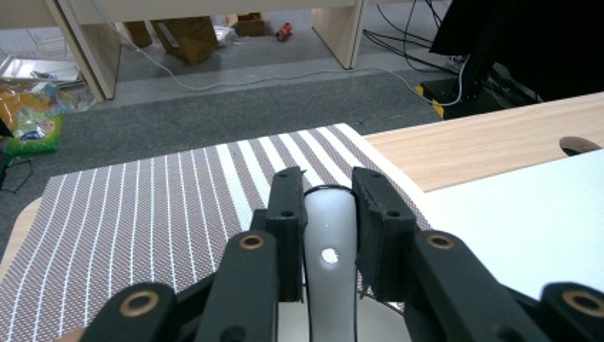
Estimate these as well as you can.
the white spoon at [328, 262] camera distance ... 8.5 cm
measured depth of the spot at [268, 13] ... 208.6 cm
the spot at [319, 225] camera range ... 8.9 cm
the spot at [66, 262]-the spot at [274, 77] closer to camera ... The spot at [66, 262]
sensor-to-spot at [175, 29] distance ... 146.9 cm
